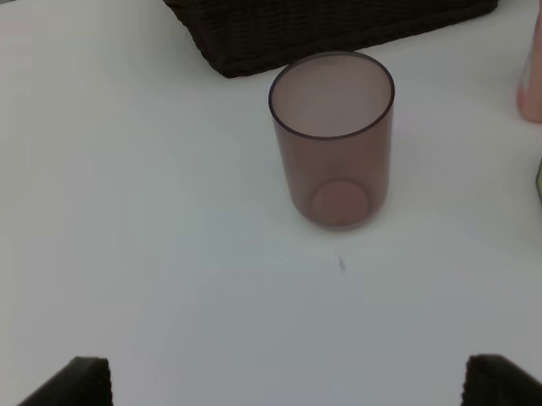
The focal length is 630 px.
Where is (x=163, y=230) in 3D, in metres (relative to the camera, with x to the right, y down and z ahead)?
(-0.071, 0.018, 0.420)

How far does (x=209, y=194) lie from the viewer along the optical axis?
0.43 meters

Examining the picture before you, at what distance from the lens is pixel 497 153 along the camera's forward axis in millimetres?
428

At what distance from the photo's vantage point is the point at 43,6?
583 millimetres

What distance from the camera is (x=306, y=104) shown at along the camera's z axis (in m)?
0.38

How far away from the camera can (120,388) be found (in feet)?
1.17

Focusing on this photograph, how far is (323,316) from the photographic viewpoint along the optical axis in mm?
368

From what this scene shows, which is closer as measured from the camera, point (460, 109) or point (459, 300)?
point (459, 300)

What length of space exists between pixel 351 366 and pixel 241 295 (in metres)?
0.08

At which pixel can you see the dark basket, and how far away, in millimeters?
[327, 13], 461 millimeters

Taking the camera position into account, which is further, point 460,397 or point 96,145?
point 96,145

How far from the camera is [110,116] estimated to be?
0.49 m

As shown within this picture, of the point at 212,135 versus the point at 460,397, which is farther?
the point at 212,135

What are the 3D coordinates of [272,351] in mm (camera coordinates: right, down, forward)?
(1, 85, 359)

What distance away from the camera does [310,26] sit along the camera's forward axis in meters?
0.47

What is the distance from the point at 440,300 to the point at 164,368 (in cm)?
16.4

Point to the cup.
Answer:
(333,135)

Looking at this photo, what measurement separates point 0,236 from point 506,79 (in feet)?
1.23

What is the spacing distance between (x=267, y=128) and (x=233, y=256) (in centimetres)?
11.1
